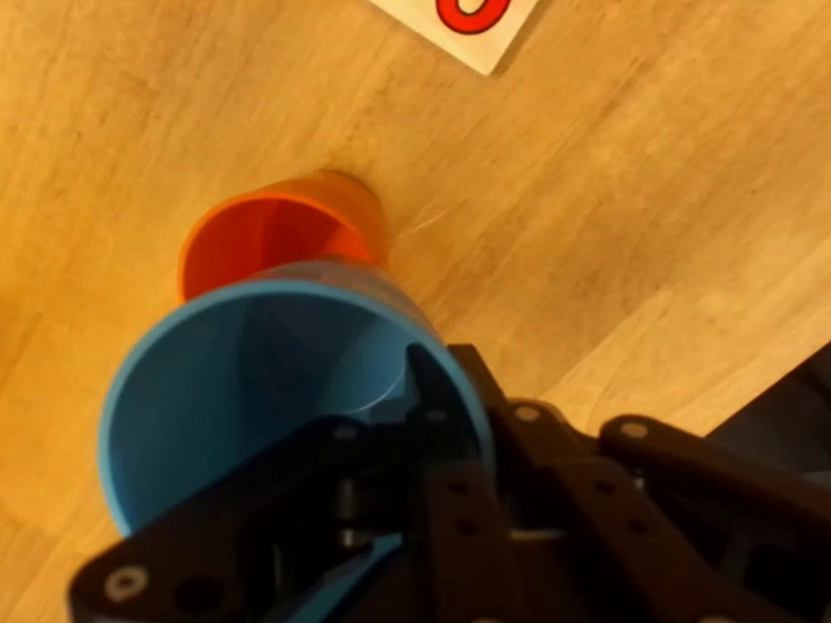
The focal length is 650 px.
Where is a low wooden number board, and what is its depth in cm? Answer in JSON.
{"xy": [472, 26], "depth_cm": 25.0}
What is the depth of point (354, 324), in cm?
21.2
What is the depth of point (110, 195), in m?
0.32
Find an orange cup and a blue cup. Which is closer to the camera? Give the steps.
Orange cup: pixel (308, 231), depth ≈ 28.9 cm
Blue cup: pixel (276, 353), depth ≈ 20.7 cm
Compare the depths: 20.7 < 28.9
Closer to the camera: blue cup
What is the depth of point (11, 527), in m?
0.44
